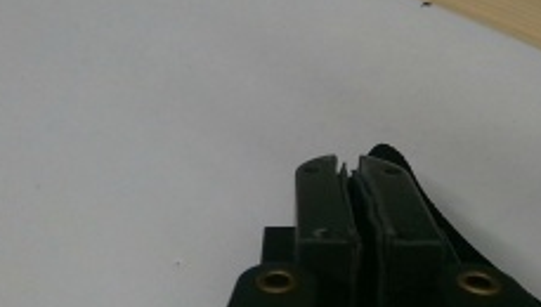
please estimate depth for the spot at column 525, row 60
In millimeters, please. 165mm
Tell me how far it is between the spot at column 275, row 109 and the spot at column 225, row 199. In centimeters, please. 3.6cm
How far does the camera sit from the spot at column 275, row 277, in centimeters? 7.3cm
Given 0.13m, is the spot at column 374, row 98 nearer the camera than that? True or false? false
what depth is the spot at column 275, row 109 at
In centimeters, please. 16.9cm
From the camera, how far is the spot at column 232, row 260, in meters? 0.140m
